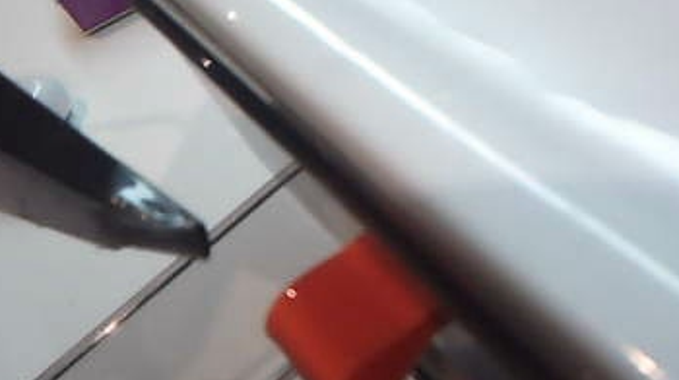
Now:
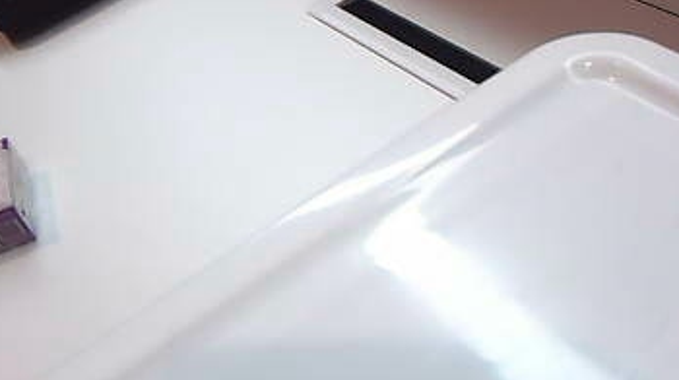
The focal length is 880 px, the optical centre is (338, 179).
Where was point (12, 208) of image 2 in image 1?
out of view
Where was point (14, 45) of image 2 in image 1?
out of view
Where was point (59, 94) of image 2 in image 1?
out of view
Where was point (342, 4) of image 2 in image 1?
out of view
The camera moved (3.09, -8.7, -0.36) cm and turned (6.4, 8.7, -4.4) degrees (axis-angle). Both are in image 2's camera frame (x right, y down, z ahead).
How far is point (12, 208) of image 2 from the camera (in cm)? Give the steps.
Same point in image 1: out of view, so can't triangulate
Depth by eye ~ 38.8 cm
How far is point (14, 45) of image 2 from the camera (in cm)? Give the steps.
Same point in image 1: out of view, so can't triangulate
Depth by eye ~ 53.9 cm
